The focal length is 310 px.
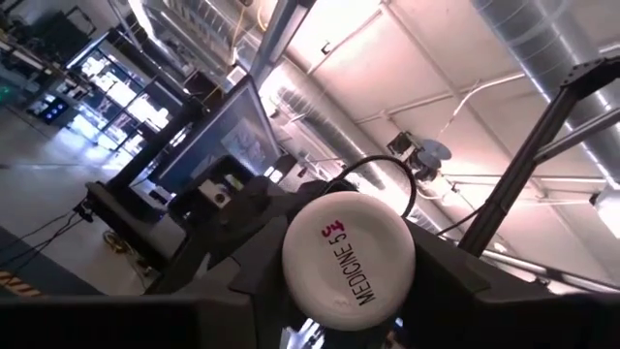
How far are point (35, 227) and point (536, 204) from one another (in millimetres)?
4436

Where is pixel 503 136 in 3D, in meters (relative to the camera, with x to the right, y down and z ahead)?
(1.770, -0.384, 2.896)

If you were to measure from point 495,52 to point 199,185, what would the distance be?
2.65m

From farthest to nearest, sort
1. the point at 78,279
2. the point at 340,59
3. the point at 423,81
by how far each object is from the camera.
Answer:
the point at 340,59 → the point at 423,81 → the point at 78,279

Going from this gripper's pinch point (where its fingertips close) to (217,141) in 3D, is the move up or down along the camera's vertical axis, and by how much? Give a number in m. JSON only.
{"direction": "up", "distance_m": 0.137}

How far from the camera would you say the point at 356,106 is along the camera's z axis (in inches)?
155.04

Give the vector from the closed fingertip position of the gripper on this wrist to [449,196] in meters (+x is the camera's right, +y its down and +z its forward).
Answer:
(1.726, 0.219, 3.853)

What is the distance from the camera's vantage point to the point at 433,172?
364.4 centimetres

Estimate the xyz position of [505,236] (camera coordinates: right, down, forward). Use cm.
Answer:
(240.6, 73.2, 389.5)

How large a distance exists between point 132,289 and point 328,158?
302.6cm

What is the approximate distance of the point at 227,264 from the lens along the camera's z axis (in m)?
0.07

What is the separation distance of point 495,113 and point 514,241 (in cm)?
198.4

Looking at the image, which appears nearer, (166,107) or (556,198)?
(556,198)

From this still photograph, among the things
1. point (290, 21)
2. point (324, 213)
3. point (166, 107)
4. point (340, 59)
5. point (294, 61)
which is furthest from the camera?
point (166, 107)

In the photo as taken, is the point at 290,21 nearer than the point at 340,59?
Yes

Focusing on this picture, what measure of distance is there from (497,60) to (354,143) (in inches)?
79.69

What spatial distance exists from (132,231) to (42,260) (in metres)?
1.79

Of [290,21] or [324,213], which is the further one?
[290,21]

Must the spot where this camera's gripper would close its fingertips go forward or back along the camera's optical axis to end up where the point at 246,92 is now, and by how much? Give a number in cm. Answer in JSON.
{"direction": "forward", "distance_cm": 87.3}

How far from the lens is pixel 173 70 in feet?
16.26

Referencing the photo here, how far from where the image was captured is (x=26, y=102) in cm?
393.7

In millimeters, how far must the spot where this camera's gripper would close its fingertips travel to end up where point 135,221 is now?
968

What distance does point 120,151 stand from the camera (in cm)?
466.0

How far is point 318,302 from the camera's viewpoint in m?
0.08

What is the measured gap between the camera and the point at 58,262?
218.5 centimetres

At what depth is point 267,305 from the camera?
0.249 feet

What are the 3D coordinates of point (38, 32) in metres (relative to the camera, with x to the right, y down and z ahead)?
(-3.340, -1.763, 3.781)
